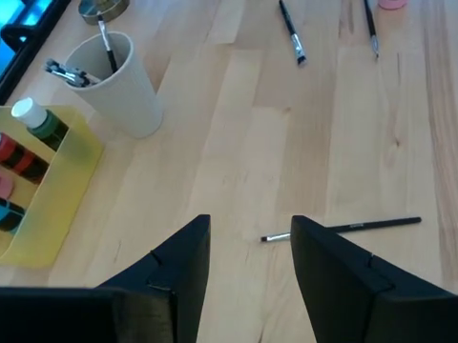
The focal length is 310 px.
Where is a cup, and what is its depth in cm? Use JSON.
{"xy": [121, 98], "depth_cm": 32.7}
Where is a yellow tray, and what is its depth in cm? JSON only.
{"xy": [29, 248], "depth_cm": 30.8}
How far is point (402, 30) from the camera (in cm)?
37.4
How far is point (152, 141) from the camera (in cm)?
39.3
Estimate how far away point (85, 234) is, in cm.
35.3
